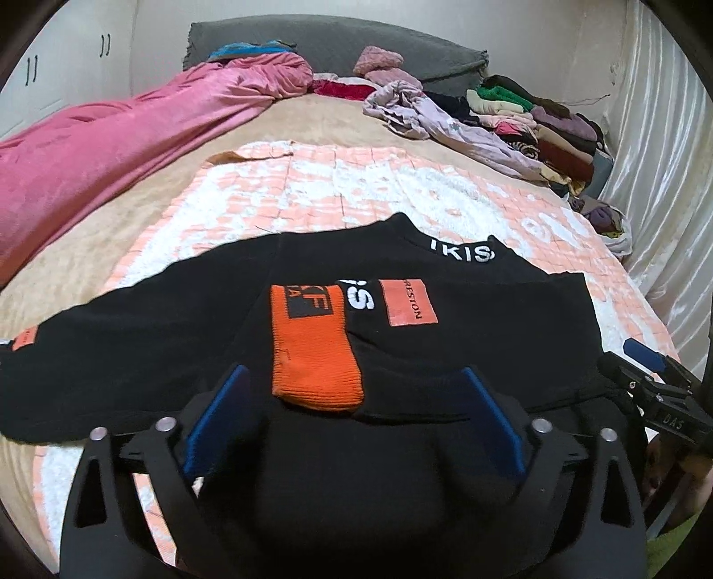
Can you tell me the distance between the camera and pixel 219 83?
0.52m

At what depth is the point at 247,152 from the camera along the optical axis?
421 millimetres

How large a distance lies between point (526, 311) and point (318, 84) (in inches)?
64.57

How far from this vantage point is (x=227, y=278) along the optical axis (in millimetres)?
194

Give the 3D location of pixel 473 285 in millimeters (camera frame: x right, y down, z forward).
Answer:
(114, -7, 245)

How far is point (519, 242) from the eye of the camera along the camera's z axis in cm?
36.6

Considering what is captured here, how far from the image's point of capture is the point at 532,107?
1.17m

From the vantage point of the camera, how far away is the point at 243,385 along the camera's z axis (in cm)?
10.6

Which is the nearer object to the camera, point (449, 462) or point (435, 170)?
point (449, 462)

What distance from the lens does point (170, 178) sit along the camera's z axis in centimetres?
36.1

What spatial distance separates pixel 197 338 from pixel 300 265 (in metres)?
0.10

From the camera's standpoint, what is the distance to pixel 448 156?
0.64 metres

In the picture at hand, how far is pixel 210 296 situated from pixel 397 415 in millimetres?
153

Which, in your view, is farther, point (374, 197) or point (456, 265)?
point (374, 197)

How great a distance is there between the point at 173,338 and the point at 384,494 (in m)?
0.16

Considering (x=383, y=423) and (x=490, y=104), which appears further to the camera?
(x=490, y=104)

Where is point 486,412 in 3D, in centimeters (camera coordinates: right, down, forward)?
(4.8, 4.3, 8.3)

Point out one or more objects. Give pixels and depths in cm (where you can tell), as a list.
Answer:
- pink quilt [112, 147]
- orange cuff [314, 356]: 16.4 cm
- curtain [660, 178]
